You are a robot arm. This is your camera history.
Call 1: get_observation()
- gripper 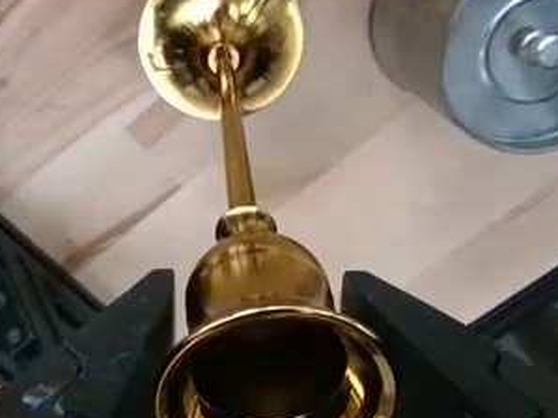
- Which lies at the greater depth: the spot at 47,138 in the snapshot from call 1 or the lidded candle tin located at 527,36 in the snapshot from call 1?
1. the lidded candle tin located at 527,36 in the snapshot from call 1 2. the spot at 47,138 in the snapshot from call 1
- 2
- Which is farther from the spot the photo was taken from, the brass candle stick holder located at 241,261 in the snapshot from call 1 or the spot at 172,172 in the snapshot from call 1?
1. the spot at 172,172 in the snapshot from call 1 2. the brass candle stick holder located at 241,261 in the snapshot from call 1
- 1
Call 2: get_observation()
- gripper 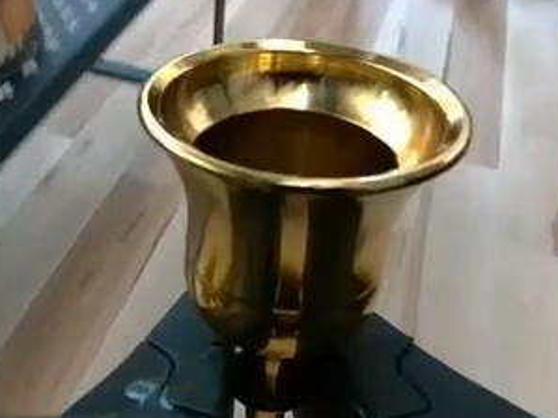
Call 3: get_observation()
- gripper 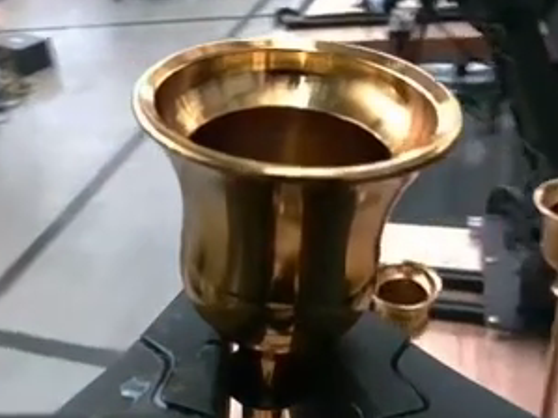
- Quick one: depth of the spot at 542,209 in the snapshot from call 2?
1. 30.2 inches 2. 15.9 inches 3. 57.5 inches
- 2
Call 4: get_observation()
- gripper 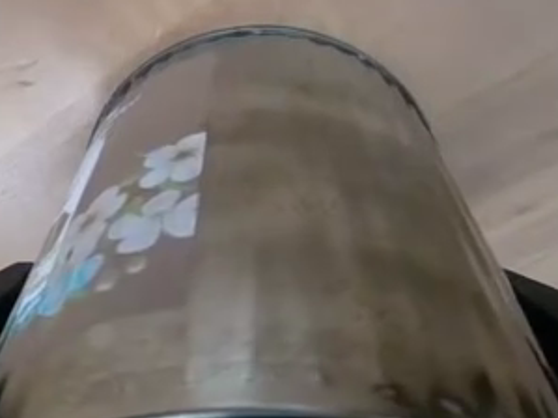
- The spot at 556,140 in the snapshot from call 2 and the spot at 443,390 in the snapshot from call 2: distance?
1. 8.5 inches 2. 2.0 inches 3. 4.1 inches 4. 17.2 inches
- 4
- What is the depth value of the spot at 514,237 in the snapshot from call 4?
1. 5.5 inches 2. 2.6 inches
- 1
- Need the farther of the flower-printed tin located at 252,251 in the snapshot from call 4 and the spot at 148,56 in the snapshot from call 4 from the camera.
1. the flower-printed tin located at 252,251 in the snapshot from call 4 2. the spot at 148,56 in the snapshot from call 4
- 2
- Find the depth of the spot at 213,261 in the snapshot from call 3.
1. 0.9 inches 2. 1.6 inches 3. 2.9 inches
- 3
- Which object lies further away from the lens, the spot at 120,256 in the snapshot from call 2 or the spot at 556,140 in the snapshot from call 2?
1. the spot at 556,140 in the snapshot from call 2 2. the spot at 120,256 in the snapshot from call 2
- 1
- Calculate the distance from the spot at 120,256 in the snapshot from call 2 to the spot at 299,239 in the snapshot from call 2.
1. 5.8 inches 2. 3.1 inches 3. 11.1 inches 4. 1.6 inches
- 3
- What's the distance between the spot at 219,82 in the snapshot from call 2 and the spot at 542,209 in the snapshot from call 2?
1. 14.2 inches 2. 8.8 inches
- 1
